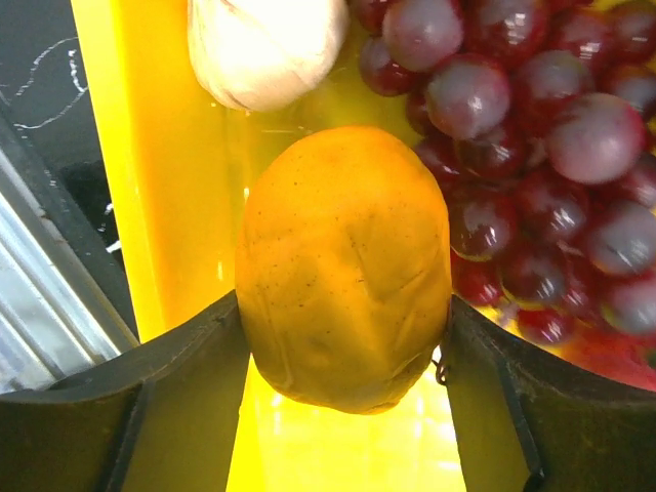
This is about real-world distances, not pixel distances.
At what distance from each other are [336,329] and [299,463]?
0.161m

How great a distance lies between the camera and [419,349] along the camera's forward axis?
0.364 ft

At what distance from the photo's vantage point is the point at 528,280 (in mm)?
122

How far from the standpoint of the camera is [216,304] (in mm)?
120

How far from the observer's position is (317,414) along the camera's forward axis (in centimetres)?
22.1

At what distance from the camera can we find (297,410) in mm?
223

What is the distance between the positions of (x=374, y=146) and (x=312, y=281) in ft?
0.120

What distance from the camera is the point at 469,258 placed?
131 mm

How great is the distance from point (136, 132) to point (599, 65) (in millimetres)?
126

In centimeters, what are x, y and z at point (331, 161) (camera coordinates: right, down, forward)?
(0.1, -2.0, 10.8)

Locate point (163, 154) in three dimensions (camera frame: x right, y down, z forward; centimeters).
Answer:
(-5.0, -2.8, 13.8)

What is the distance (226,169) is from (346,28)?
0.239 feet

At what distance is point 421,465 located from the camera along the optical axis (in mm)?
221

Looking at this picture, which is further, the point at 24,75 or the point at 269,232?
the point at 24,75

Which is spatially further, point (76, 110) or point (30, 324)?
point (30, 324)

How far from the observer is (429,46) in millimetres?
107

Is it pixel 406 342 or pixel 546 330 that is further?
pixel 546 330
